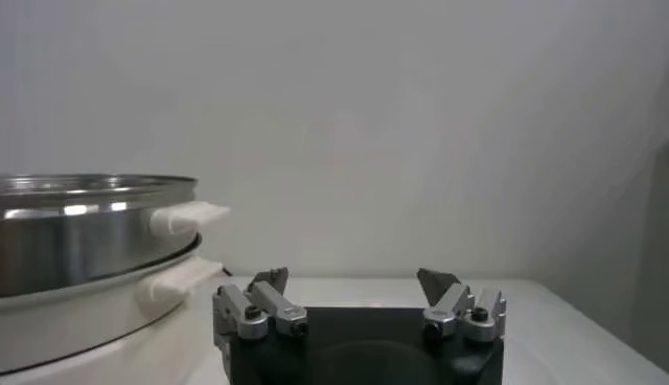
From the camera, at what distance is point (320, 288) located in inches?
25.84

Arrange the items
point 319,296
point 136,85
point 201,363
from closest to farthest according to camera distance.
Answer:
point 201,363 < point 319,296 < point 136,85

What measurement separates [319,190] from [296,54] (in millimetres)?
271

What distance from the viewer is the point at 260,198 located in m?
0.698

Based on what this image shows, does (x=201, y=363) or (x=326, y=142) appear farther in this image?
(x=326, y=142)

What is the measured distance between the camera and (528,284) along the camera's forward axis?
69.1 centimetres

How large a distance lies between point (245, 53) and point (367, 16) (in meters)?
0.250

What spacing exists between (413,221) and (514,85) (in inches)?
13.04

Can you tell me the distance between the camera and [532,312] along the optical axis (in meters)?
0.568

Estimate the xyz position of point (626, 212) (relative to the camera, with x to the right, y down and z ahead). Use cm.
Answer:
(58.1, 3.8, 68.4)

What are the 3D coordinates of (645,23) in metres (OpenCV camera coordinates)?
(0.584, -0.324, 0.649)

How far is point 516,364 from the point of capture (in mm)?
422

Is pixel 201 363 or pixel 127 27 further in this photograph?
pixel 127 27

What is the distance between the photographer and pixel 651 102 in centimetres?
66.3

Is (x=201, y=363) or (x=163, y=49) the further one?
(x=163, y=49)

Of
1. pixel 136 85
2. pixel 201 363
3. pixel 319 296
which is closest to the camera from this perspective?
pixel 201 363

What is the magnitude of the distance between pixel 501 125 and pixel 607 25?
27.0cm

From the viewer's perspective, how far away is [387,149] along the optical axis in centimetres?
68.3

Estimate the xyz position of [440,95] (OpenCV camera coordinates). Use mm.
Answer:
(200, -193, 670)

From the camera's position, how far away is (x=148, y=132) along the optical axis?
69.1 centimetres

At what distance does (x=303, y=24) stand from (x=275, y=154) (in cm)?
25.8

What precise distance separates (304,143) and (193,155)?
0.745ft

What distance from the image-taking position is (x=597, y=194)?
0.682m
